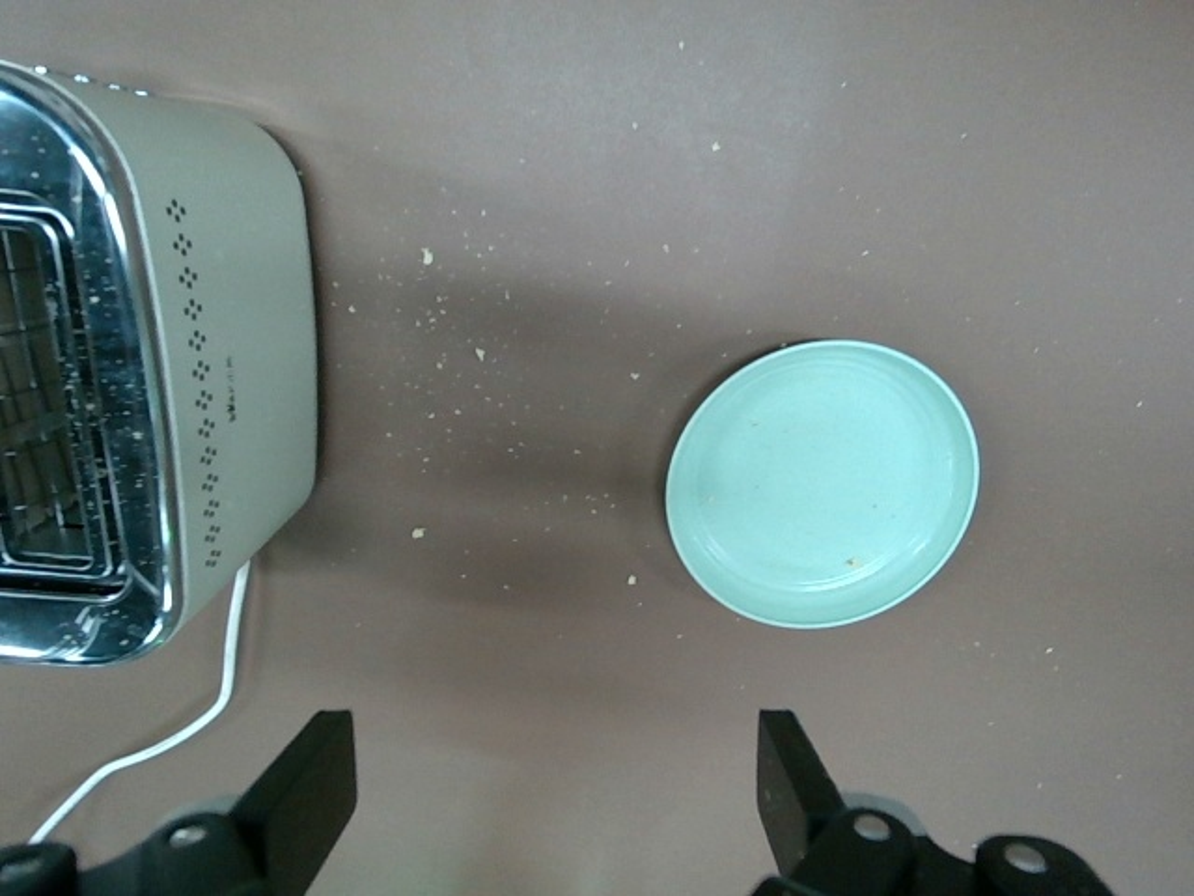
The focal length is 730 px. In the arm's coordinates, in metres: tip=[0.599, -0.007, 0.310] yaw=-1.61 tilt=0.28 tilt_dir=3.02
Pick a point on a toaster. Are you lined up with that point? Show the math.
Toaster: at (159, 307)
Where the gripper would land: (597, 371)
Error right in the image ≈ -0.166 m
Error up in the image ≈ 0.074 m
Image right, in the arm's axes = (cos(yaw), sin(yaw)) = (cos(-1.61), sin(-1.61)) = (-0.039, -0.999)
Image up, in the arm's axes = (-sin(yaw), cos(yaw)) = (0.999, -0.039)
Move = error right * image right + error up * image up = -0.166 * (-0.039, -0.999) + 0.074 * (0.999, -0.039) = (0.080, 0.163) m
New position = tip + move = (0.599, -0.007) + (0.080, 0.163) = (0.679, 0.156) m
Distance to move = sqrt(0.080^2 + 0.163^2) = 0.182 m
Lined up (within 0.02 m)? 0.182 >= 0.02, so no
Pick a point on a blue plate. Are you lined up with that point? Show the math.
Blue plate: at (823, 476)
Where the gripper would land: (597, 371)
Error right in the image ≈ 0.148 m
Error up in the image ≈ -0.071 m
Image right, in the arm's axes = (cos(yaw), sin(yaw)) = (cos(-1.61), sin(-1.61)) = (-0.039, -0.999)
Image up, in the arm's axes = (-sin(yaw), cos(yaw)) = (0.999, -0.039)
Move = error right * image right + error up * image up = 0.148 * (-0.039, -0.999) + (-0.071) * (0.999, -0.039) = (-0.077, -0.145) m
New position = tip + move = (0.599, -0.007) + (-0.077, -0.145) = (0.522, -0.152) m
Distance to move = sqrt((-0.077)^2 + (-0.145)^2) = 0.164 m
Lined up (within 0.02 m)? 0.164 >= 0.02, so no
